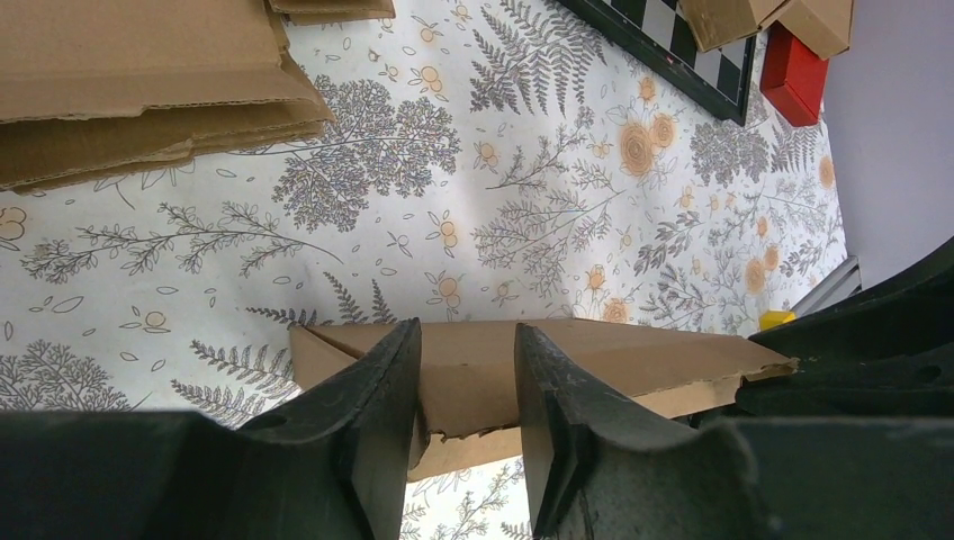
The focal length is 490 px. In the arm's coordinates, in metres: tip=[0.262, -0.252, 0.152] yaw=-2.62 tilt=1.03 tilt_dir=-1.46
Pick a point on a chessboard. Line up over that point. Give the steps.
Chessboard: pixel (644, 25)
Going straight down, the gripper lands at: (332, 315)
Error right in the image ≈ 0.233 m
Error up in the image ≈ 0.223 m
Image right, in the arm's axes = (cos(yaw), sin(yaw)) = (cos(-2.62), sin(-2.62)) = (-0.867, -0.498)
Image up, in the arm's axes = (-sin(yaw), cos(yaw)) = (0.498, -0.867)
Move = error right · image right + error up · image up = 0.233 · (-0.867, -0.498) + 0.223 · (0.498, -0.867) = (-0.091, -0.309) m
New position = tip + move = (0.262, -0.252) + (-0.091, -0.309) = (0.171, -0.561) m
Distance to move = √((-0.091)² + (-0.309)²) = 0.322 m
Lined up before the move (within 0.02 m)? 0.322 ≥ 0.02, so no
